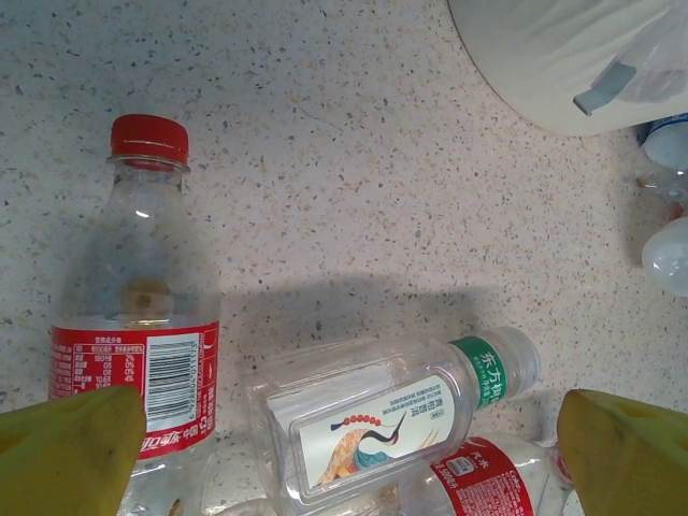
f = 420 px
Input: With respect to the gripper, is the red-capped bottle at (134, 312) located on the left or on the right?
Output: Left.
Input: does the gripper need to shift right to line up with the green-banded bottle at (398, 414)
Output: Yep.
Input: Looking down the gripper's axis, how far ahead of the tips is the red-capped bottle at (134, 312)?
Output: About 0.055 m.
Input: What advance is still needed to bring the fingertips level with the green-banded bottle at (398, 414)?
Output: About 0.068 m.
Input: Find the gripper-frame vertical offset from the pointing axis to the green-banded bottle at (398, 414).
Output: 0.075 m down.
